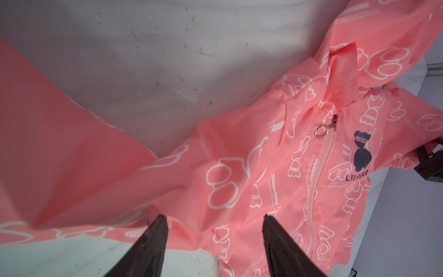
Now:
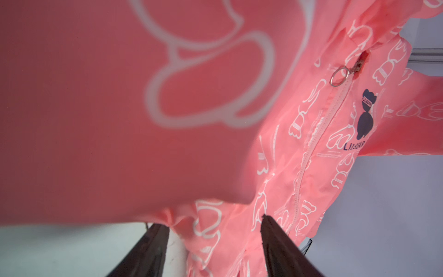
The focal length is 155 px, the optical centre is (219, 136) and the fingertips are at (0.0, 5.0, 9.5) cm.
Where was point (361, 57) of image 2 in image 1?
[334, 117]
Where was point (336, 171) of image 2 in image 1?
[346, 198]
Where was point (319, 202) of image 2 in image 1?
[336, 227]
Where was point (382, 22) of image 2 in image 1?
[338, 98]
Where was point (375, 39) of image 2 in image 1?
[339, 107]
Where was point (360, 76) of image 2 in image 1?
[341, 127]
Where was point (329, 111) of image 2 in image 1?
[321, 154]
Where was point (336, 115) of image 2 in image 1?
[329, 156]
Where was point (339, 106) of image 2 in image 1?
[329, 150]
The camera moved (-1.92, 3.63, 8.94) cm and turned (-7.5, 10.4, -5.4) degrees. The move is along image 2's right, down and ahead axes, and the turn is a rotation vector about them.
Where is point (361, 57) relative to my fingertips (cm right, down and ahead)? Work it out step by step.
Match in image 1: (334, 117)
Lens distortion: small
Without the rotation = (334, 117) rotated by (7.5, -10.4, 5.4) degrees = (299, 108)
Shift in x = 299 - 361 = -62 px
Pixels from centre = 299 - 219 = 80 px
Depth = (focal length * move right - pixels from centre * move ahead) / shift = (155 * (-1.92) - 80 * 8.94) / (-62) = (-297.6 - 715.2) / (-62) = -1012.8 / (-62) = 16.3 cm
Right of the camera: about 15.0 cm
Down from the camera: about -7.8 cm
From the fingertips = (right, down, depth) - fingertips = (15.0, -7.8, 16.3) - (0.0, 5.0, 9.5) = (15.0, -12.8, 6.8) cm
Is that point where the fingertips would close? no
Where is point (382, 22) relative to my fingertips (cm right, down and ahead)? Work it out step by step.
Match in image 1: (338, 98)
Lens distortion: small
Without the rotation = (338, 98) rotated by (7.5, -10.4, 5.4) degrees = (305, 91)
Shift in x = 305 - 382 = -77 px
Pixels from centre = 305 - 219 = 86 px
Depth = (focal length * move right - pixels from centre * move ahead) / shift = (155 * (-1.92) - 86 * 8.94) / (-77) = (-297.6 - 768.84) / (-77) = -1066.44 / (-77) = 13.8 cm
Right of the camera: about 14.6 cm
Down from the camera: about -9.5 cm
From the fingertips = (right, down, depth) - fingertips = (14.6, -9.5, 13.8) - (0.0, 5.0, 9.5) = (14.6, -14.5, 4.3) cm
Is that point where the fingertips would close? no
